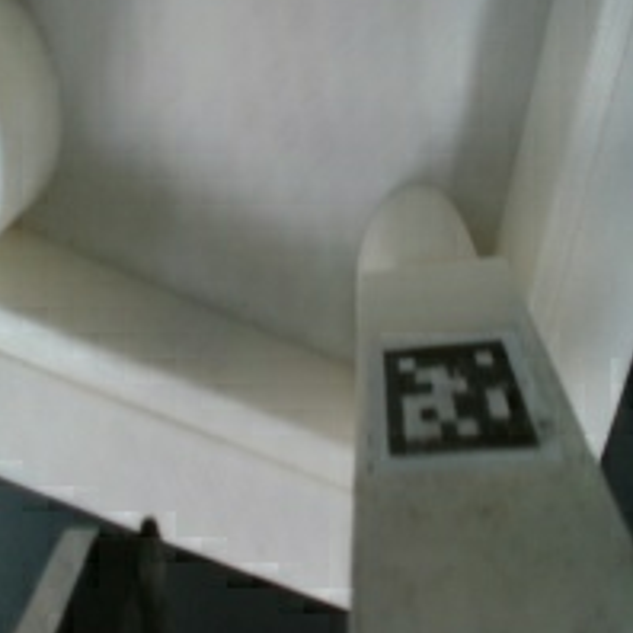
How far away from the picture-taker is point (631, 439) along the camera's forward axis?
0.502 feet

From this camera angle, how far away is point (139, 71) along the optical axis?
0.132 meters

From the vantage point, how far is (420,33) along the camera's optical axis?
12.7 centimetres

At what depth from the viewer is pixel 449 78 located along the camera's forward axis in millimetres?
129

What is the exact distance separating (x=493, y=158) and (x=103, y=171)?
0.105m

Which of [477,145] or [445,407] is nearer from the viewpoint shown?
[445,407]

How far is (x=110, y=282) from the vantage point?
139 millimetres

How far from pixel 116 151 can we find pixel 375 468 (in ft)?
0.321

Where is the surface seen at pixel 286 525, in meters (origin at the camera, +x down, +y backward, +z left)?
(0.031, -0.133, 0.008)

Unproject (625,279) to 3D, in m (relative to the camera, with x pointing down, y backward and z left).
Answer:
(-0.005, -0.111, -0.069)

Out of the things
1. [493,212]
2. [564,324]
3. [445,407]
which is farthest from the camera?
[493,212]

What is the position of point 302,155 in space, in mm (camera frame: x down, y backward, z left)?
(-24, -135, 4)

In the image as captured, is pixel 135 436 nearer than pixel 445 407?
No

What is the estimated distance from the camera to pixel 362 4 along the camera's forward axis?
12.6cm

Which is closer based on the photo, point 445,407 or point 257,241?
point 445,407

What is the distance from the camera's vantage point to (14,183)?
119 mm

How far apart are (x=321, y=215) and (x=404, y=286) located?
4.1 cm

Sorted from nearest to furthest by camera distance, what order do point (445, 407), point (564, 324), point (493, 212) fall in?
point (445, 407) → point (564, 324) → point (493, 212)

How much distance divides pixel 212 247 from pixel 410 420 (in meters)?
0.081

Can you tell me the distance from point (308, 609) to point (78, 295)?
3.69 inches

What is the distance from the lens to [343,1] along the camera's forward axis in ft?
0.413

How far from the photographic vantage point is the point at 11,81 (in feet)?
0.382
